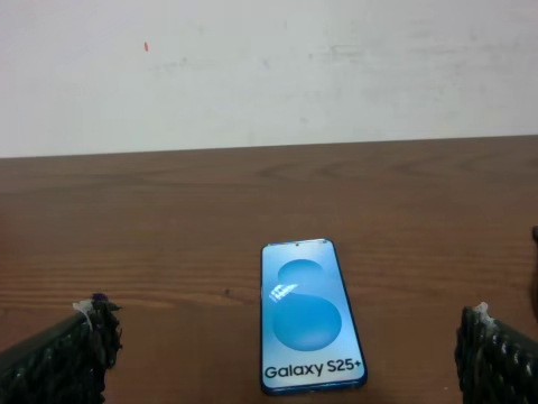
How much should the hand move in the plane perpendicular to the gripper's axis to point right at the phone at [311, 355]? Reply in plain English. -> Shift 1.6cm right and 14.3cm down.
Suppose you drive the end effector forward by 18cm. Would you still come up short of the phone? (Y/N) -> N
